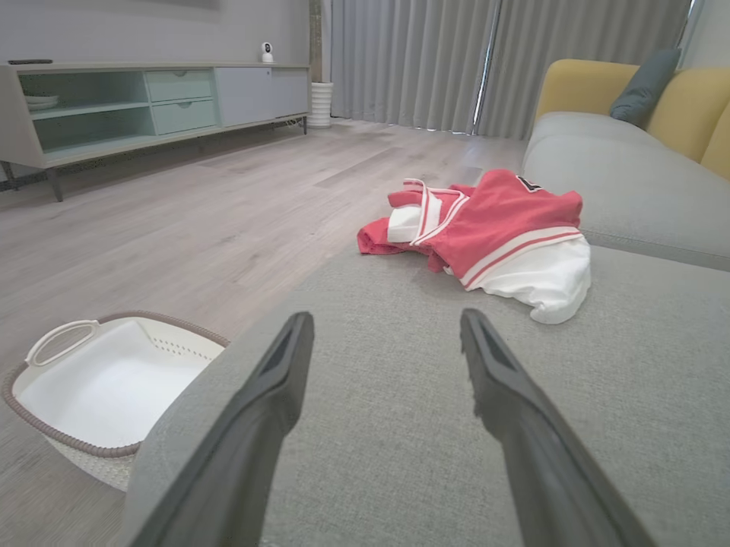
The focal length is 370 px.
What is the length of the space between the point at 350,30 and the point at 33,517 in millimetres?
4206

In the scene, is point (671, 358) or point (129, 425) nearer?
point (671, 358)

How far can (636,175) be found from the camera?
2.786 ft

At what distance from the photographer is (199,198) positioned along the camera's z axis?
5.560 ft

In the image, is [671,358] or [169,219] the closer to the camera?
[671,358]

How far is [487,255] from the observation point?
34.9 centimetres

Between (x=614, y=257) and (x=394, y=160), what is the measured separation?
215.6cm

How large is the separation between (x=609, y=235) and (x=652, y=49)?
341.6 cm

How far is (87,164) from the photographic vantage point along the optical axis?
6.715ft

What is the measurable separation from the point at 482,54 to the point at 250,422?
399.2 centimetres

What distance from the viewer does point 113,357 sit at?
667mm

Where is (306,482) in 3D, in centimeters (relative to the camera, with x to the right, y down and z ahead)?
(-3.3, 11.7, 20.4)

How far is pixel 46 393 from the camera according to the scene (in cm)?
58.4

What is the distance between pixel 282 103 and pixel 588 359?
2913 millimetres

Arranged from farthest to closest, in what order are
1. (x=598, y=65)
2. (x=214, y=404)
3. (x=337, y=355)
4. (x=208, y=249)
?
(x=598, y=65) > (x=208, y=249) > (x=337, y=355) > (x=214, y=404)

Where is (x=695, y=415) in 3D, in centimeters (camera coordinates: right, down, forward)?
(21.8, 9.4, 22.3)

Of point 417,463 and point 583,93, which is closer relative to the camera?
point 417,463

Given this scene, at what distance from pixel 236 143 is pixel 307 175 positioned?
3.148ft

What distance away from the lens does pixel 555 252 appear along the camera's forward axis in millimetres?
352

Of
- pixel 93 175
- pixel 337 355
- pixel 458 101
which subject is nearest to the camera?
pixel 337 355

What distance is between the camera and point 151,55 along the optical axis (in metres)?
2.112

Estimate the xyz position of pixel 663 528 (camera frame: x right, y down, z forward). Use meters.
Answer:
(0.155, 0.133, 0.172)

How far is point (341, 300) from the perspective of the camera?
1.168 feet
